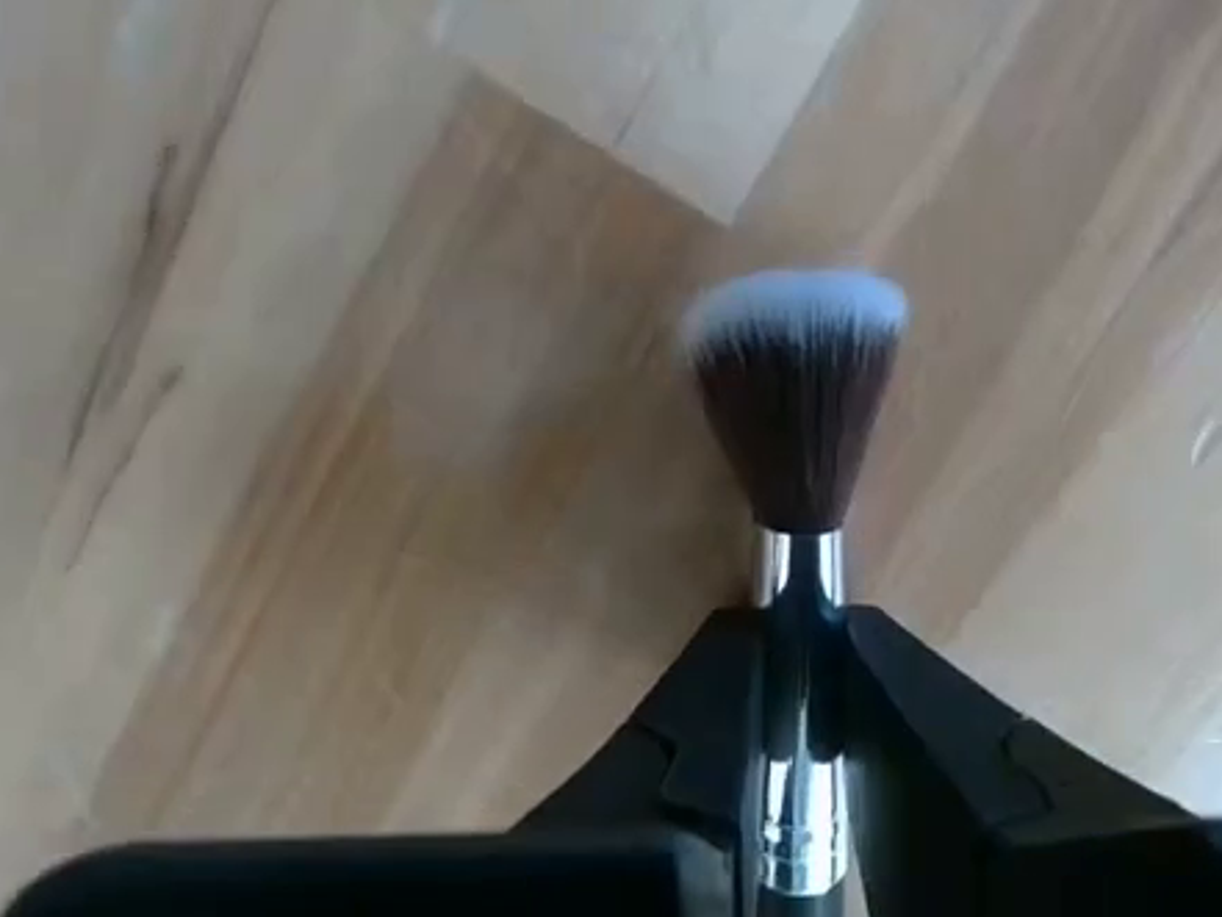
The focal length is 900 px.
The width across the fluffy-headed brush at (793, 331) works out to 1.9 cm.
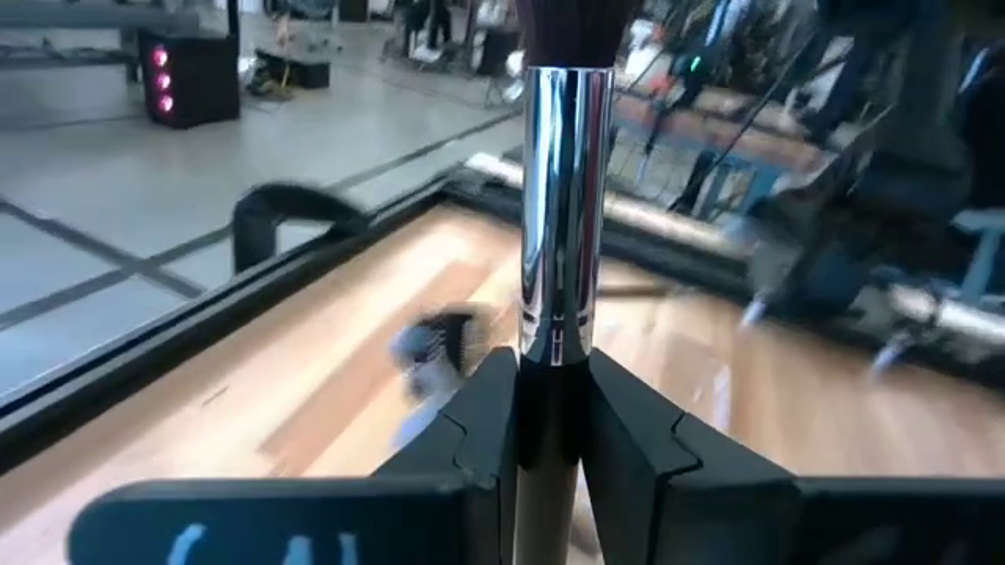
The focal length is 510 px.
The width across the silver ferrule at (567, 148) works out to 1.2 cm.
